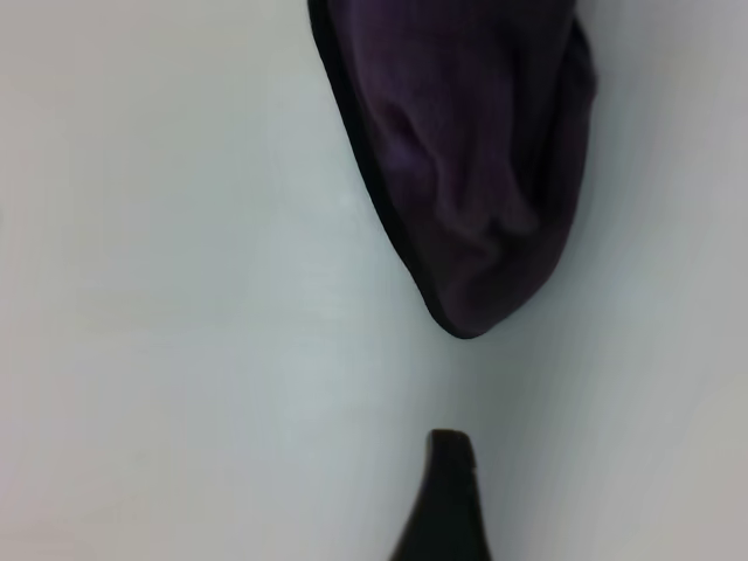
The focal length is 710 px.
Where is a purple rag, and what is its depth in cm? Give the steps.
Pixel: (463, 96)
Opposite edges: (363, 178), (593, 99)
Apparent size = sqrt((593 - 363)**2 + (178 - 99)**2) = 243 px
Actual size ~ 10.0 cm
Distance = focal length * actual size / apparent size = 710 * 10.0 / 243 = 29.2 cm
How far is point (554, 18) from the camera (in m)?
0.269
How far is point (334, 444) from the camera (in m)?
0.369
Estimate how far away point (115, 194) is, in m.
0.317
